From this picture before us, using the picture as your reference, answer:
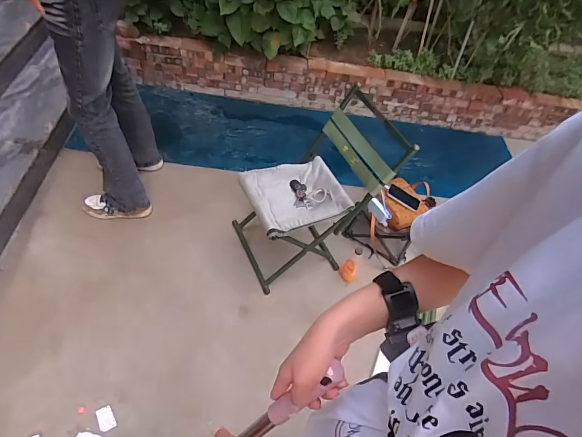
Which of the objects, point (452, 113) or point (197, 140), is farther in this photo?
point (452, 113)

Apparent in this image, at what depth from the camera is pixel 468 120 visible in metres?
2.233

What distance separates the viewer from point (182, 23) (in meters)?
1.974

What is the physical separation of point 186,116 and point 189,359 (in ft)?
4.345

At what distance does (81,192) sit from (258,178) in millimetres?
835

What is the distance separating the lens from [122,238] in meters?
1.530

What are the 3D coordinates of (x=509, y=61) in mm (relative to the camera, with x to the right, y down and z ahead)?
(1205, -868, 2093)

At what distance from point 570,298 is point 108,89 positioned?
1455 millimetres

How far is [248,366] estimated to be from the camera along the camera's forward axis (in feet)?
4.355

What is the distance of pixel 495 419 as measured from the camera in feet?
0.700

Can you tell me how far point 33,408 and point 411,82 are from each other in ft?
7.271

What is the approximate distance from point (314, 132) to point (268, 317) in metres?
1.159

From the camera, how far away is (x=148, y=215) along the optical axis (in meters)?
1.623

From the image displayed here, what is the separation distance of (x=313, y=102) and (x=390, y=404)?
211.0 centimetres

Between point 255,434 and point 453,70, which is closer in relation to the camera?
point 255,434

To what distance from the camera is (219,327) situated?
1.367 meters

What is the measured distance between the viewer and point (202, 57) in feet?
6.657

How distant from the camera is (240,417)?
48.66 inches

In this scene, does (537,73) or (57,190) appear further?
(537,73)

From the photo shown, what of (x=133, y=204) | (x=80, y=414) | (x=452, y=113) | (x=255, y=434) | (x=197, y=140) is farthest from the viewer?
(x=452, y=113)

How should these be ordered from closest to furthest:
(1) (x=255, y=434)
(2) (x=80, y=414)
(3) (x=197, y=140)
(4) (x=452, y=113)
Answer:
(1) (x=255, y=434), (2) (x=80, y=414), (3) (x=197, y=140), (4) (x=452, y=113)

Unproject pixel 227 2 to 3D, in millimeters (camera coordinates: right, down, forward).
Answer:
(-288, -977, 1714)

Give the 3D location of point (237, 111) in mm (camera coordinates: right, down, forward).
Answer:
(-308, -615, 2179)
